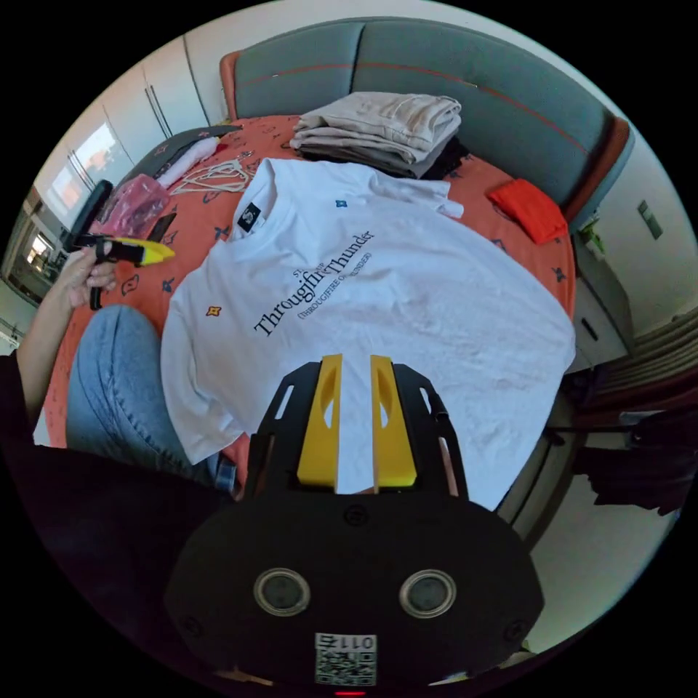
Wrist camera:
Could you tell me how far apart the surface at <259, 318> and the surface at <306, 265> really are? Use cm. Leave out the unit. -> 10.3
Which of the surface at <306, 265> and the surface at <244, 430> is the camera farther from? -> surface at <306, 265>
distance camera the surface at <259, 318>
Use cm. Leave out the unit. -> 25.6
Tell me how far it is between the surface at <488, 404> and the surface at <509, 472>. Use cm. Leave out the unit. -> 10.6
What's the z-distance of the surface at <488, 404> from the camera? Use cm. Leave out the unit. -> 22.6
I'd like the distance from the camera to the surface at <509, 472>. Use cm. Leave out the unit. -> 20.4
From this vantage point, how far off is the surface at <291, 182>? Use cm. Leave out the unit. -> 27.2
How long would a straight line from the surface at <244, 430> to the surface at <291, 182> be? Use cm. Leave out the unit. -> 39.5
